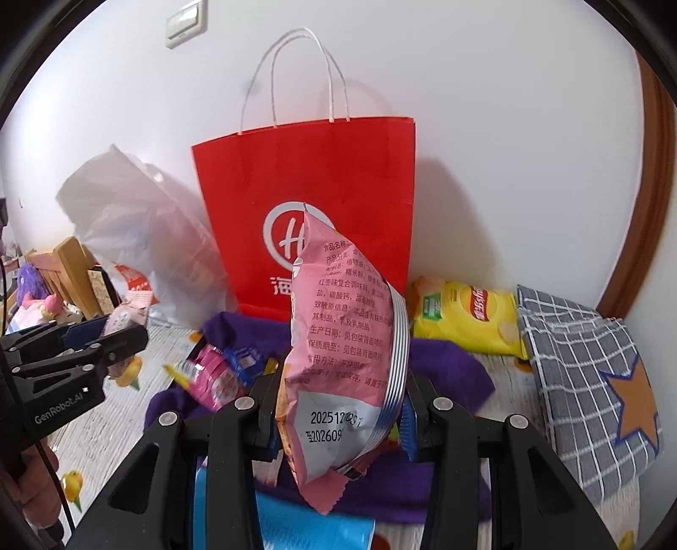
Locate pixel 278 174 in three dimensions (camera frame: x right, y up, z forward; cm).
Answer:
(-6.2, 10.6, 22.3)

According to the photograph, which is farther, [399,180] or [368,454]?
[399,180]

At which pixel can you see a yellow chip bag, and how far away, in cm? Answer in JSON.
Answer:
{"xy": [465, 317], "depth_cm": 31.9}

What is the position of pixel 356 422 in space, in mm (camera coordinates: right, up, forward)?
(4, -44, 77)

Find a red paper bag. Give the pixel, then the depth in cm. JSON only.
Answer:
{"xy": [313, 178], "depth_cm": 21.9}

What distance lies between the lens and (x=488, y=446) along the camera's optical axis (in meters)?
0.06

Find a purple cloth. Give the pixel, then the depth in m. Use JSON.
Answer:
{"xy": [444, 363], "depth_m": 0.284}

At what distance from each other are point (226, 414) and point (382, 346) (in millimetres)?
55

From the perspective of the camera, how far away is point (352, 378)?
7.8cm

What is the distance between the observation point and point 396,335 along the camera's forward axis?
88 millimetres

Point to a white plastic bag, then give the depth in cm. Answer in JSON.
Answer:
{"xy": [140, 228], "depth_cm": 25.3}

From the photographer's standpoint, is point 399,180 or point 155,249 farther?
point 155,249

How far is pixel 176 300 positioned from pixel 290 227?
8.41 inches

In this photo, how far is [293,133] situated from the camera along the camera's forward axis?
0.636 ft

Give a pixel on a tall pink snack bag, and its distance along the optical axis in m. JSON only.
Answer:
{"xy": [342, 321], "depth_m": 0.079}

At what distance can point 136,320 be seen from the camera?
13.8cm

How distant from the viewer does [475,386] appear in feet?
0.84

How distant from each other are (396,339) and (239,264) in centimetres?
26.7

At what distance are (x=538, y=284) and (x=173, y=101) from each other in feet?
2.30

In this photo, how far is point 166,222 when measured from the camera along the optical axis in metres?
0.29

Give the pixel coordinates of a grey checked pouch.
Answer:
(593, 372)

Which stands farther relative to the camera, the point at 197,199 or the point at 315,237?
the point at 197,199

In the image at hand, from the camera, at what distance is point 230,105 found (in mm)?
285
